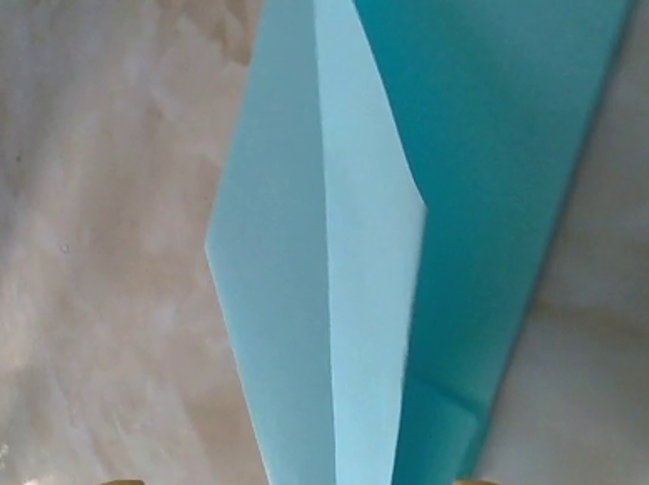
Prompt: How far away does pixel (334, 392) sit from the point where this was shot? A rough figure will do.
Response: 16 cm

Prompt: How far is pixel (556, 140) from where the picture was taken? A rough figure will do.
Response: 13 cm

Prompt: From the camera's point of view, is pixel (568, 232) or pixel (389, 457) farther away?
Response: pixel (389, 457)

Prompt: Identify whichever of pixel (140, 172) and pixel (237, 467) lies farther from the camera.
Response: pixel (140, 172)

